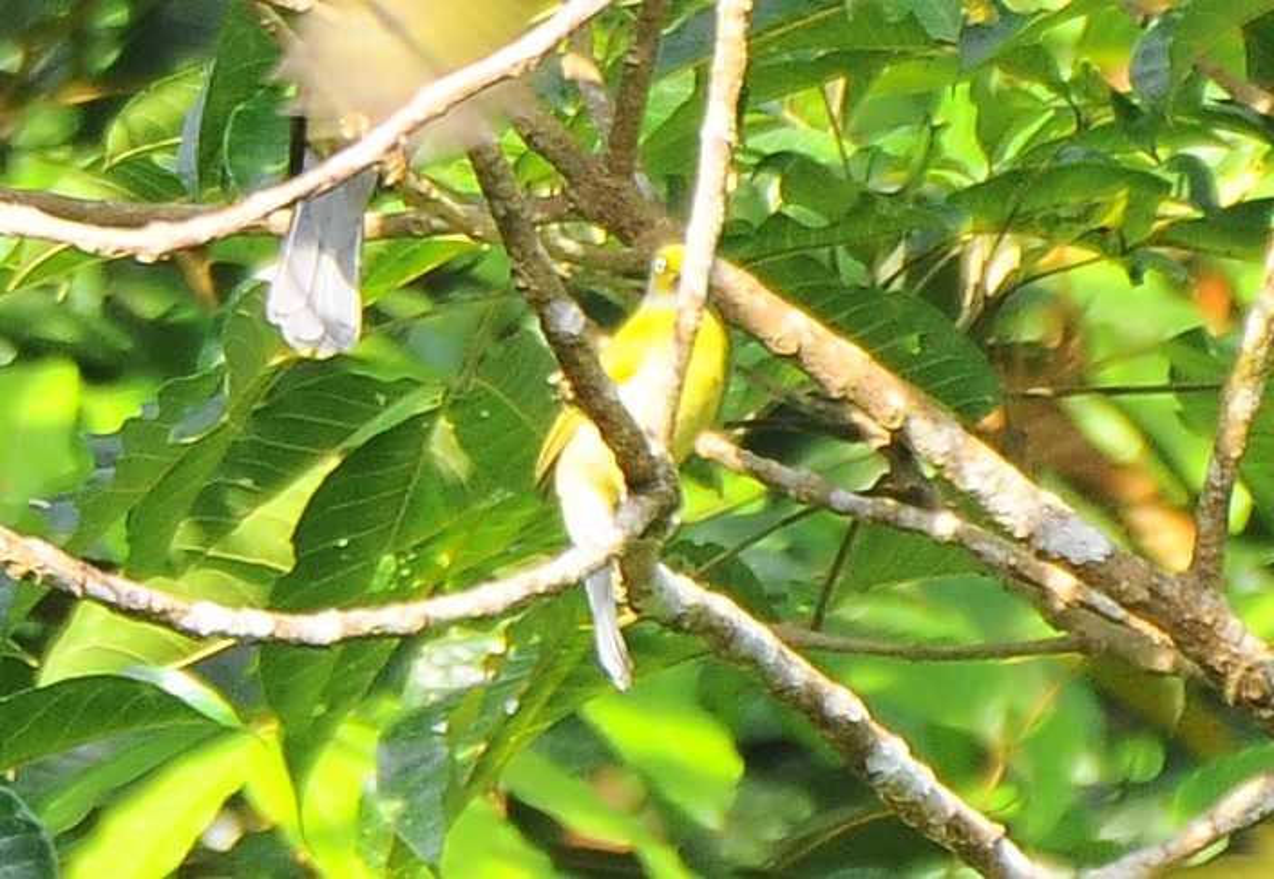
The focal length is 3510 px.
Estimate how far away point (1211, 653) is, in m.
0.929
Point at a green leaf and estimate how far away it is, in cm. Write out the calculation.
Pixel: (98, 773)
Endpoints: (29, 802), (216, 727)
Size in the image = √((216 - 29)² + (802 - 727)²) = 201 px
Physical size ≈ 6.3 cm
Depth = focal length · physical size / size in the image = 3510 · 6.3 / 201 = 110.0 cm
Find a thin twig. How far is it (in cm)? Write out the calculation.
Pixel: (929, 648)
Endpoints: (777, 633), (1084, 652)
Size in the image = √((1084 - 777)² + (652 - 633)²) = 308 px
Physical size ≈ 8.8 cm
Depth = focal length · physical size / size in the image = 3510 · 8.8 / 308 = 100.3 cm
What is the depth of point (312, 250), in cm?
105.7
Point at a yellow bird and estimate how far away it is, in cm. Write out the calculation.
Pixel: (645, 404)
Endpoints: (601, 664), (681, 248)
Size in the image = √((681 - 601)² + (664 - 248)²) = 424 px
Physical size ≈ 12.6 cm
Depth = focal length · physical size / size in the image = 3510 · 12.6 / 424 = 104.3 cm
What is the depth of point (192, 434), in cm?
102.0
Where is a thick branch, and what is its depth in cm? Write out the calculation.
Pixel: (978, 543)
Endpoints: (703, 438), (1180, 659)
Size in the image = √((1180 - 703)² + (659 - 438)²) = 526 px
Physical size ≈ 14.5 cm
Depth = focal length · physical size / size in the image = 3510 · 14.5 / 526 = 96.8 cm
